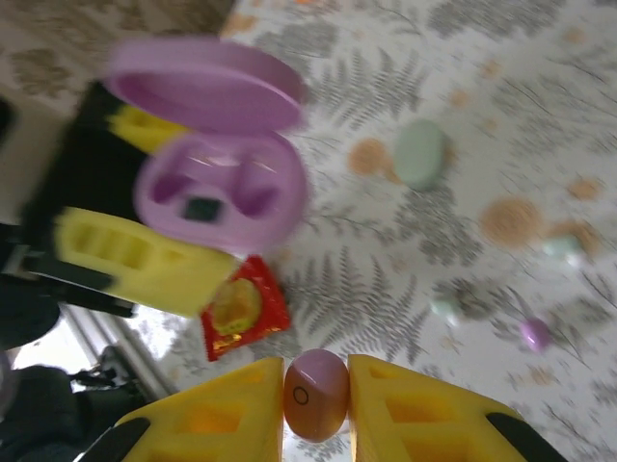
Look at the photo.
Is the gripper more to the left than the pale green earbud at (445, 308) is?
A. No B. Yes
B.
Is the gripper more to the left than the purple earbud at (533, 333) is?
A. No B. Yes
B.
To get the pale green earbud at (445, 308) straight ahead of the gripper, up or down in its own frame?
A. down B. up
A.
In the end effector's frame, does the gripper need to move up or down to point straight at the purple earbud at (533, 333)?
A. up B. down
B.
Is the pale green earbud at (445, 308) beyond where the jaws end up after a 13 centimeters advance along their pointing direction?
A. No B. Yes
B.
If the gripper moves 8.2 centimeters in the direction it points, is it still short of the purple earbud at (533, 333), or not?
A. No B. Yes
B.
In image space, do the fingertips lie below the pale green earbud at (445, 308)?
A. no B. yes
B.
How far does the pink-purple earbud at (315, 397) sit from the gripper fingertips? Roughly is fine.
1 centimeter.
